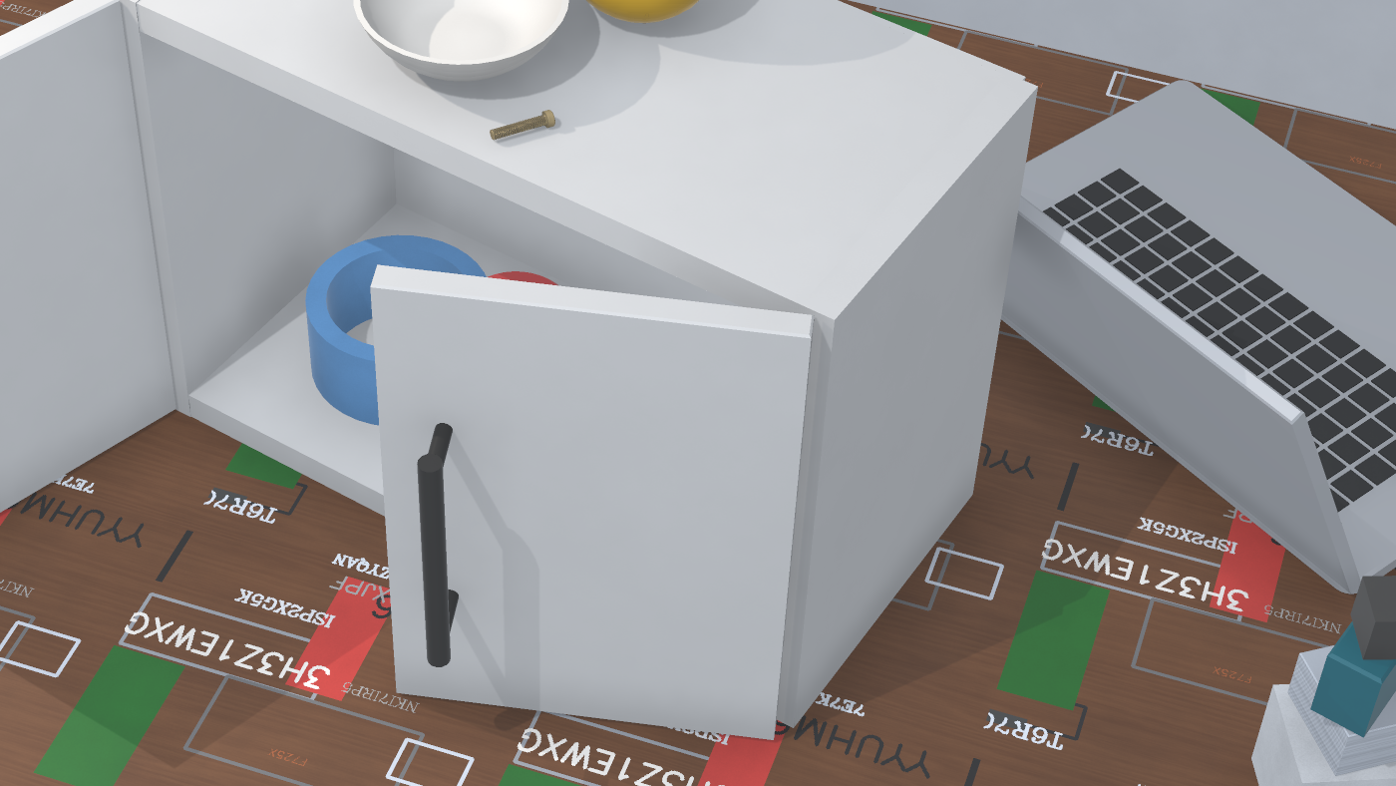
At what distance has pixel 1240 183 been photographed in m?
1.63

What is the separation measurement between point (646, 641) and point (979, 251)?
240 millimetres

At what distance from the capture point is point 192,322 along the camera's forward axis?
1.45 meters

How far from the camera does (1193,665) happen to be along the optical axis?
1390mm

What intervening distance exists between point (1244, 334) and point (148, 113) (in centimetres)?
61.3

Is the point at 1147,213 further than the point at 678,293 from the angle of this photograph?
Yes

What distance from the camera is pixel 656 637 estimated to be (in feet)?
4.27

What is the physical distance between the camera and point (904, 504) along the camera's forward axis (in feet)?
4.47

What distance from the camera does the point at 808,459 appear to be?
1221mm

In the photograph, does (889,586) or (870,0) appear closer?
(889,586)

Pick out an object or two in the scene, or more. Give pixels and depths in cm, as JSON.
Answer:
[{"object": "laptop", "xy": [1242, 287], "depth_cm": 156.9}, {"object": "bolt", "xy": [524, 125], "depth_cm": 122.9}]

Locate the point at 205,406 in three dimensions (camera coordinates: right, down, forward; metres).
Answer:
(-0.261, 0.007, 1.470)

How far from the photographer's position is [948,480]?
1.41 m

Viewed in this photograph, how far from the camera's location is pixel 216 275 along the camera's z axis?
144.8 centimetres

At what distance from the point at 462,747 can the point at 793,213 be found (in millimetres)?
323

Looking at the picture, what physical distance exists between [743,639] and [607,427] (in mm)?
148

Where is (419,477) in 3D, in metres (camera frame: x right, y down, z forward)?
(-0.120, 0.036, 1.191)

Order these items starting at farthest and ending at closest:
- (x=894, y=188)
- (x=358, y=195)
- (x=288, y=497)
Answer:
(x=358, y=195) > (x=288, y=497) > (x=894, y=188)
